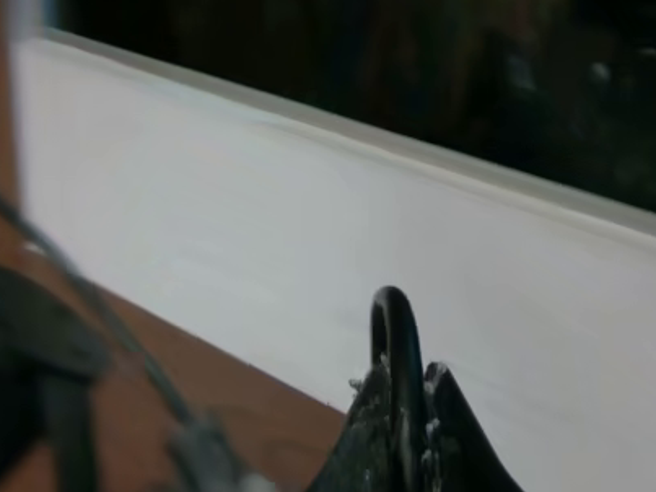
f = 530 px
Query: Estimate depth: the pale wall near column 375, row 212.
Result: 24.0 inches.
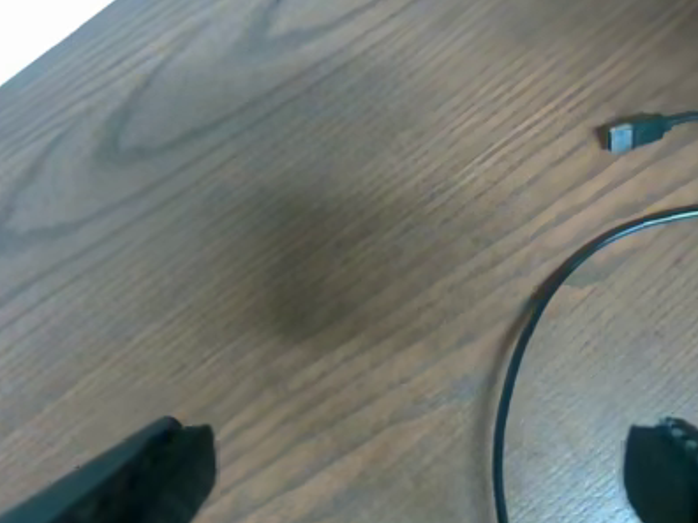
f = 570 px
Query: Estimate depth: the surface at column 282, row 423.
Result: 11.5 inches.
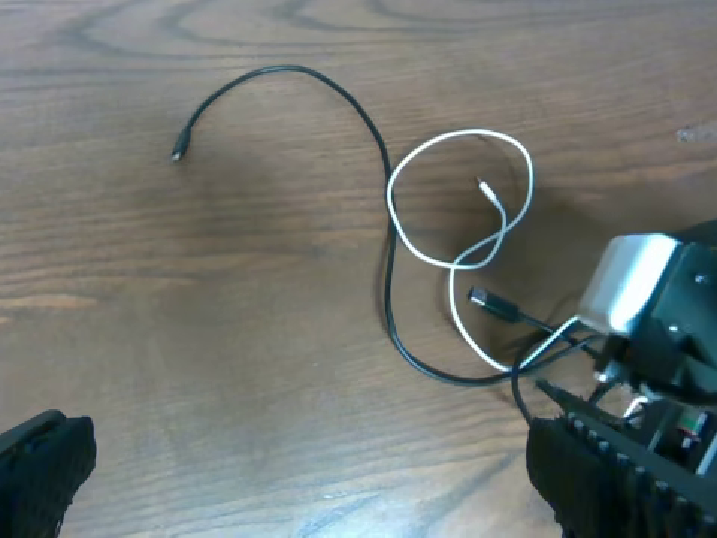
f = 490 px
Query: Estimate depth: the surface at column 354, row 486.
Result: 13.4 inches.
